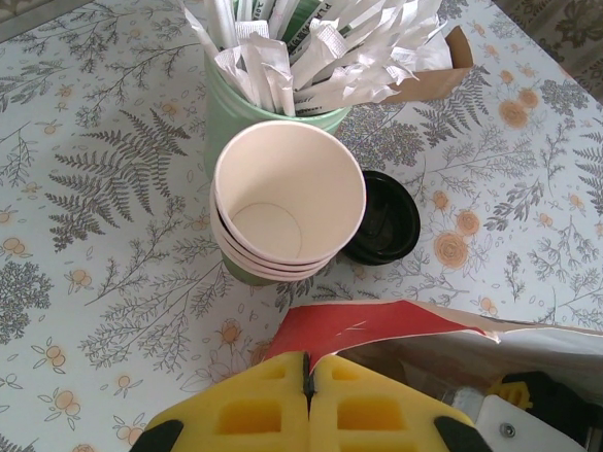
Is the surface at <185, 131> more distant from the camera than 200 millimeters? Yes
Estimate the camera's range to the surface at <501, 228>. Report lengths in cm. Approximately 44.9 centimeters
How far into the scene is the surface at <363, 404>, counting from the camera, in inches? Approximately 2.8 inches
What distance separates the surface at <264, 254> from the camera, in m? Approximately 0.216 meters
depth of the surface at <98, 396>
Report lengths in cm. Approximately 30.9 centimeters
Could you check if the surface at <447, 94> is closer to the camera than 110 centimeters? Yes
